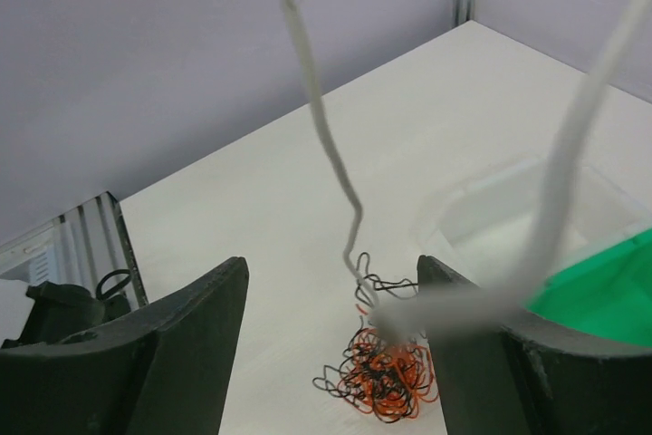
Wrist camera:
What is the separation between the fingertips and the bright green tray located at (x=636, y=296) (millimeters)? 382 millimeters.
